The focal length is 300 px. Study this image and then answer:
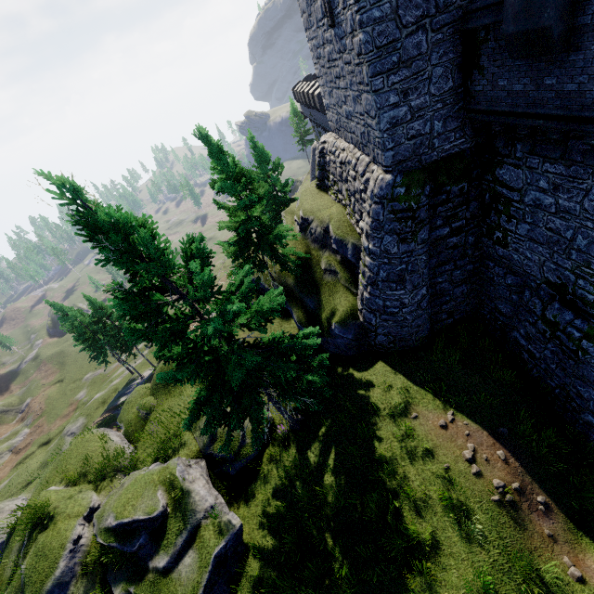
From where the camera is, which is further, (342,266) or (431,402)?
(342,266)

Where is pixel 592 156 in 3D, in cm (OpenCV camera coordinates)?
(730, -347, 733)

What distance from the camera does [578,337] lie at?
963cm

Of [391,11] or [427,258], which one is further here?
[427,258]

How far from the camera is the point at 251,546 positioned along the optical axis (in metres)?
11.0

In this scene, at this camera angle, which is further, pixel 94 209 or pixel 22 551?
pixel 22 551

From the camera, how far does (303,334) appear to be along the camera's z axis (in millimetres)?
10742

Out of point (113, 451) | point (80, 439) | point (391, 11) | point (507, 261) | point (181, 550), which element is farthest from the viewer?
point (80, 439)

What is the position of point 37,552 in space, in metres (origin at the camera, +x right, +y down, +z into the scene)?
(-10.15, 10.01, 11.62)

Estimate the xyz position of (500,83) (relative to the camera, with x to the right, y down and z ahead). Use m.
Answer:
(5.82, -6.11, 8.48)

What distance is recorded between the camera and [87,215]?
645 centimetres

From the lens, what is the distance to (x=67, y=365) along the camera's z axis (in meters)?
65.5

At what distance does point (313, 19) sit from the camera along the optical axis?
13.5m

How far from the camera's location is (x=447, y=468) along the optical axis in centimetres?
983

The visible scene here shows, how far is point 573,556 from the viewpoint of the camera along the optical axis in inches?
314

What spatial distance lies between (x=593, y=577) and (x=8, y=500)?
34457mm

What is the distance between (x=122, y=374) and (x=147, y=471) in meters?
43.6

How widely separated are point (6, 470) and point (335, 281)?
6141cm

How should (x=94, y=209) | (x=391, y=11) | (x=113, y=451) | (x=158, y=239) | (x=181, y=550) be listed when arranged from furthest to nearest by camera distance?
(x=113, y=451) > (x=181, y=550) > (x=391, y=11) > (x=158, y=239) > (x=94, y=209)

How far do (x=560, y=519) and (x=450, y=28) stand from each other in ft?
48.6

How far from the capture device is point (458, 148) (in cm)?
1101

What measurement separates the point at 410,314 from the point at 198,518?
462 inches

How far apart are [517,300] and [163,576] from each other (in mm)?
16609
